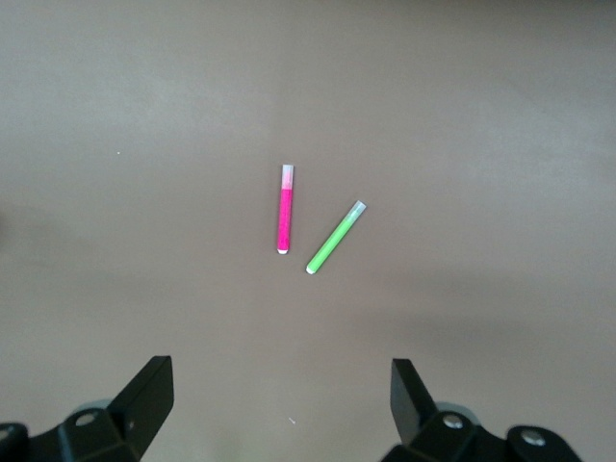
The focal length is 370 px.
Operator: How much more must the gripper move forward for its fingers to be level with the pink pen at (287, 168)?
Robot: 15.7 inches.
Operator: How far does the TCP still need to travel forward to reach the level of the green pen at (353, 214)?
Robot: 15.6 inches.
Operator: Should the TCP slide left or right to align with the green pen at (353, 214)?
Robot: Right.
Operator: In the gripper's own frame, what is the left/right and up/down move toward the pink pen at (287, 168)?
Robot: Left by 0.8 inches / up by 4.2 inches.
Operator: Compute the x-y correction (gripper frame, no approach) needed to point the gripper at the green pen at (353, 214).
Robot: Right by 3.1 inches / up by 1.6 inches.
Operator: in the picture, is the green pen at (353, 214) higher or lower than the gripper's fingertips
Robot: Higher.
